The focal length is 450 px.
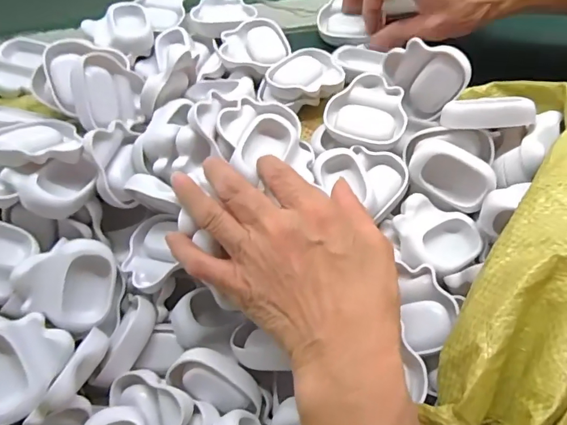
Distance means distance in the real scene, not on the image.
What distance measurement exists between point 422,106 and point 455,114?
0.171ft

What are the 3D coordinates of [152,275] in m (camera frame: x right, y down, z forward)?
(-0.095, 0.046, 0.332)

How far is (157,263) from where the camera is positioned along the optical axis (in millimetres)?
340

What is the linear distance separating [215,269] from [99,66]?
0.199 meters

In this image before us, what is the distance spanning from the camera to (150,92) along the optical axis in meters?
0.363

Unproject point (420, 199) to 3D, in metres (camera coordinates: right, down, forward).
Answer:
(0.101, -0.009, 0.328)

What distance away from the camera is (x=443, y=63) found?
0.327 meters

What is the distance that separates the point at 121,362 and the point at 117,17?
0.320 meters

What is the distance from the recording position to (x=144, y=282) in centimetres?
32.6

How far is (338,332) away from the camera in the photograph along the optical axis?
0.228 m

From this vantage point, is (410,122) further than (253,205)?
Yes

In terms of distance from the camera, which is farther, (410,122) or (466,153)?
(410,122)

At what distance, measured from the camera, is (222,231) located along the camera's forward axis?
0.259 meters

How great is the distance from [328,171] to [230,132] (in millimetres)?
80

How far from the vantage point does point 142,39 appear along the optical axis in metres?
0.423

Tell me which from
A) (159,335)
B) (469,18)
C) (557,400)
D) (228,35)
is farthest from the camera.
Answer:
(228,35)

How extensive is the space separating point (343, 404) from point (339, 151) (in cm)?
18.6

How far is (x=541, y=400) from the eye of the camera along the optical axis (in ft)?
0.641

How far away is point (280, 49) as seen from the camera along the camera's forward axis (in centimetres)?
41.1

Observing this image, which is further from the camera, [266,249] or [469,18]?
[469,18]

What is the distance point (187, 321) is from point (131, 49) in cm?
26.3

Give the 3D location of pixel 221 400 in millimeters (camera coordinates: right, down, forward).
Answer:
(-39, 120, 287)

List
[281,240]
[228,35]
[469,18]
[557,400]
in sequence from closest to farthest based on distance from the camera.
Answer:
[557,400], [281,240], [469,18], [228,35]
